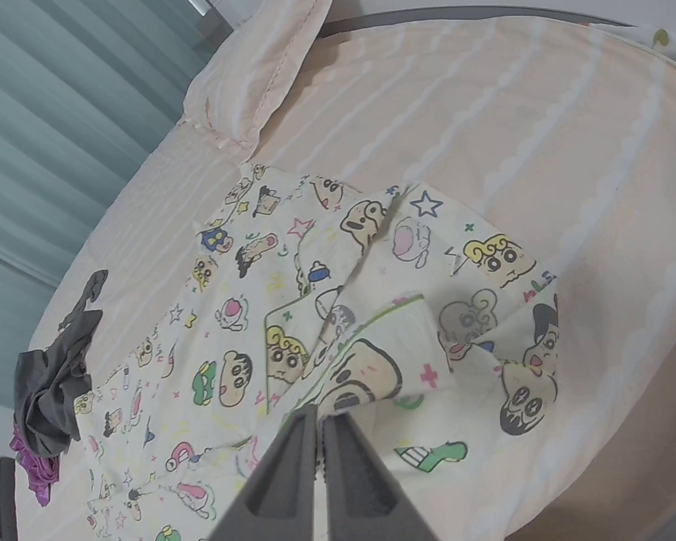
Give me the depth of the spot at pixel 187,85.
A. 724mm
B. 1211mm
B.
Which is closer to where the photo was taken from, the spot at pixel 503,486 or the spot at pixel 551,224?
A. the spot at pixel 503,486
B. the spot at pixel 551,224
A.
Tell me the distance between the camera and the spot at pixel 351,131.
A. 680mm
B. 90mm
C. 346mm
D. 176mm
C.
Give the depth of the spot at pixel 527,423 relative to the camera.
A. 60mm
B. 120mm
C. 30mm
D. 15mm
B.
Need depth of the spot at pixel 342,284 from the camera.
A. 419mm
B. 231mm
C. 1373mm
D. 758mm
B.
